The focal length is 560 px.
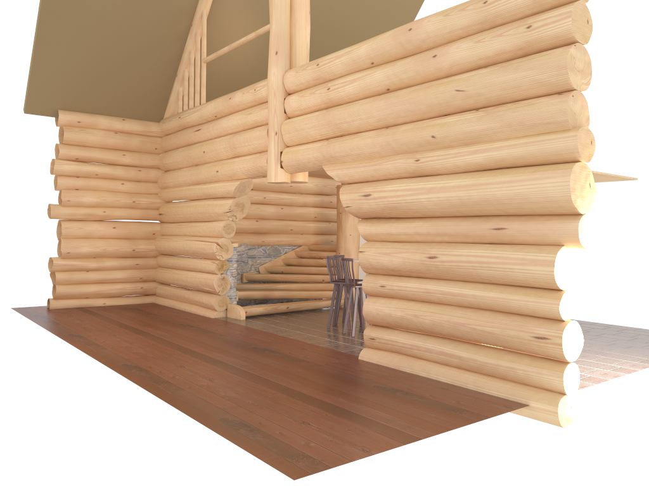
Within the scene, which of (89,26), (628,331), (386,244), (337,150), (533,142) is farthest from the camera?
(89,26)

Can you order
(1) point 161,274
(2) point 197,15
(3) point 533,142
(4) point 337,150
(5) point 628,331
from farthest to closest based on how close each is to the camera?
(1) point 161,274 → (2) point 197,15 → (5) point 628,331 → (4) point 337,150 → (3) point 533,142

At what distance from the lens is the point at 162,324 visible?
10484 millimetres

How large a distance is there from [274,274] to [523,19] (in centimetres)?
845

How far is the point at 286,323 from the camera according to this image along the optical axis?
426 inches

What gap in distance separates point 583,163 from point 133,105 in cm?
1056

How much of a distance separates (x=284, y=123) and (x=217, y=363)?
417 cm

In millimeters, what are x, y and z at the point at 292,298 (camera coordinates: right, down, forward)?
(-720, 1247, 12637)

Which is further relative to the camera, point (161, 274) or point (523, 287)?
point (161, 274)

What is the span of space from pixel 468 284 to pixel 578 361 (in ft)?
8.38

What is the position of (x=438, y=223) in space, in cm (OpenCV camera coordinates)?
(140, -24, 690)

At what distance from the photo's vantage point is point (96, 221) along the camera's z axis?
1301cm

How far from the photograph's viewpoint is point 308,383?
6.46 meters

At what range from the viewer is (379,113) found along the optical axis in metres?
7.60

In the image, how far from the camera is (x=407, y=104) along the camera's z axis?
718 centimetres

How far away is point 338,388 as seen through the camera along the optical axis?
624 cm

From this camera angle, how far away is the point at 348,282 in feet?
31.6

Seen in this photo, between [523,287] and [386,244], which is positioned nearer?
[523,287]

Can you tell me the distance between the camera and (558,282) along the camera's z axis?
18.4 ft

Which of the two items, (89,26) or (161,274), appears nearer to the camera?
(89,26)

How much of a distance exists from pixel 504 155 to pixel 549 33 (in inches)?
50.8

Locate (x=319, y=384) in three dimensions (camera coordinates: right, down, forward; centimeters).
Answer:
(-6, 162, 641)

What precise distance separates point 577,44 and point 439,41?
1.80 meters
